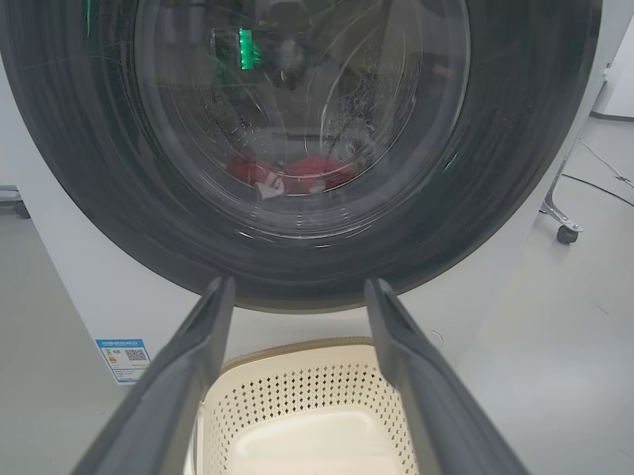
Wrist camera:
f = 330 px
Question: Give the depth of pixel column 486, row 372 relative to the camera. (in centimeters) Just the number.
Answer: 58.5

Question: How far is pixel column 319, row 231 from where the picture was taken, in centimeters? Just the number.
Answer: 37.2

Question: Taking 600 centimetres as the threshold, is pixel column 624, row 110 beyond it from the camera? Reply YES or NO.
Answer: NO

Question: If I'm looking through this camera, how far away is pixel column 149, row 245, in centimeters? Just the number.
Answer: 32.2

